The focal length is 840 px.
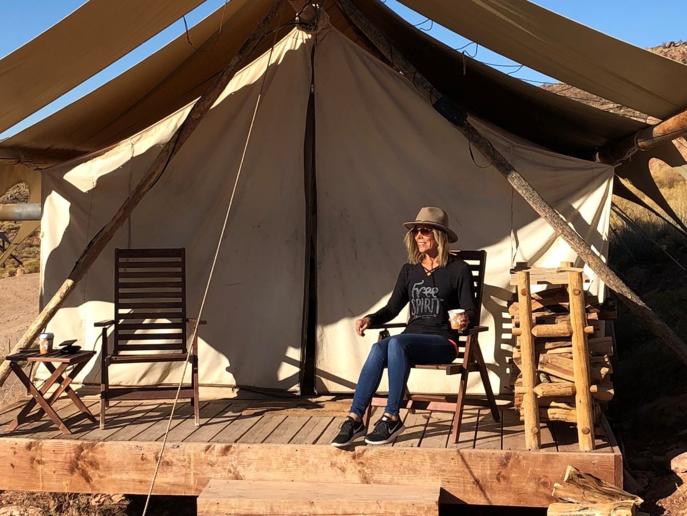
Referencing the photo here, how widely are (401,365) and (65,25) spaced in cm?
229

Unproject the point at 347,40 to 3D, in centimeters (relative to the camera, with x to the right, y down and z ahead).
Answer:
(3, -141, 544)

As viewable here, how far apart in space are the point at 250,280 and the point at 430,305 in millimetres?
1575

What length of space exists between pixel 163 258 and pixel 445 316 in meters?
2.09

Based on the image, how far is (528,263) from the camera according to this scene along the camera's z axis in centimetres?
527

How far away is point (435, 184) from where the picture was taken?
547 cm

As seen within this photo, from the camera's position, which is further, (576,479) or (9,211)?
(9,211)

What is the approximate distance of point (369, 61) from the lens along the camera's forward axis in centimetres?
544

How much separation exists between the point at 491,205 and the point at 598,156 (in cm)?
139

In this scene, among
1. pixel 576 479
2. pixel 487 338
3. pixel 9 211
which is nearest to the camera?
pixel 576 479

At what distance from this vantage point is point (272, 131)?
5.69 meters

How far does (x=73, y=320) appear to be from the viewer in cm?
571

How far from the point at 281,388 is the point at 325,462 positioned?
1.48 metres

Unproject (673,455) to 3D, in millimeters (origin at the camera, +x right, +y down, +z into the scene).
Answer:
(1776, 1063, 4670)

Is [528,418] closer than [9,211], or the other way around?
[528,418]

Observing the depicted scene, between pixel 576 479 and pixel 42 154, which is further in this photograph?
pixel 42 154

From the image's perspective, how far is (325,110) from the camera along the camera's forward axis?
18.4ft

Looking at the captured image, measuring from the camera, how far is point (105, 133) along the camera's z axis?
6071mm

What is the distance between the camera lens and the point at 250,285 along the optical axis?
5681 mm

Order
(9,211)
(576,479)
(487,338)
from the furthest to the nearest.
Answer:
(9,211)
(487,338)
(576,479)

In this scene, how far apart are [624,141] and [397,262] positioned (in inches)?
64.6

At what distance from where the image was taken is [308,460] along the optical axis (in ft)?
13.8

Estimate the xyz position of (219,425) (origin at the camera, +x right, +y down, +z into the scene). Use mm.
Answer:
(-690, 923, 4701)
